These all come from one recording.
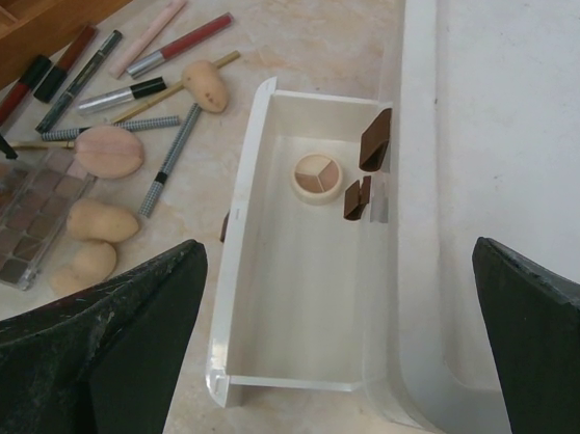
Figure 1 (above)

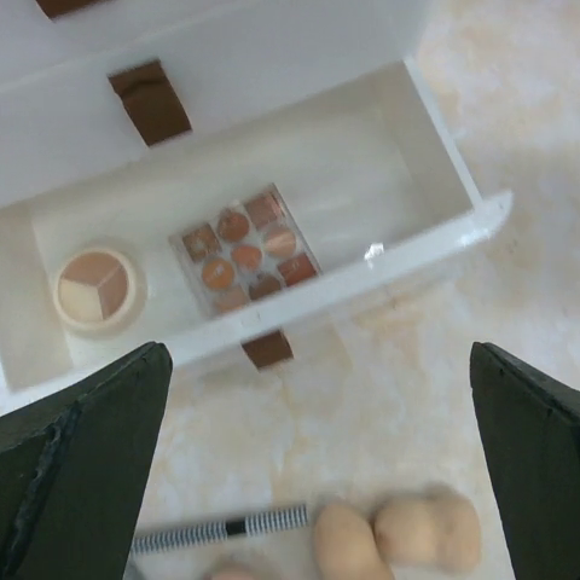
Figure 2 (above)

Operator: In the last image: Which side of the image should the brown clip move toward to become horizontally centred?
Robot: right
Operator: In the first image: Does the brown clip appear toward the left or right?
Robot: right
